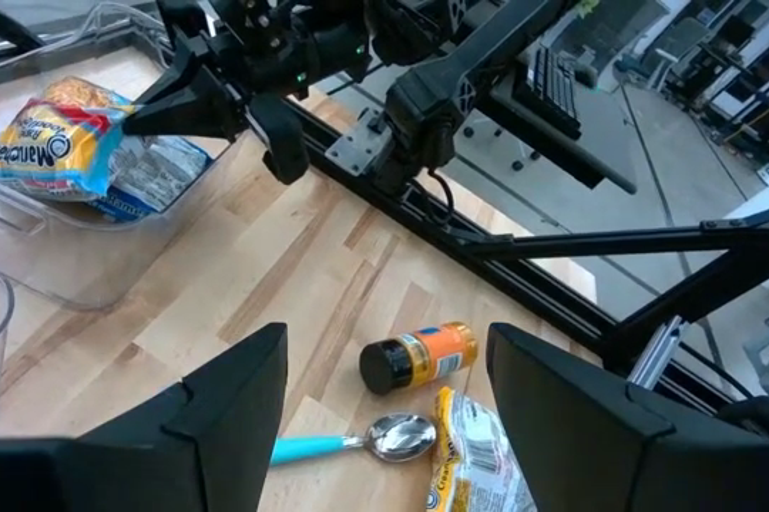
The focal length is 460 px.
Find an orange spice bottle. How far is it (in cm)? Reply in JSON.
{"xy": [413, 357], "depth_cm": 39.0}
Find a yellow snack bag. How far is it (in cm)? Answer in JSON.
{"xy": [477, 481], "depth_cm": 33.4}
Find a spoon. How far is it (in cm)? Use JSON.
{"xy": [398, 440], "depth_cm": 36.4}
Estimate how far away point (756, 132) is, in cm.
444.6
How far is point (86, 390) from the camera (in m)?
0.303
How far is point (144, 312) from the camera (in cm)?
35.7
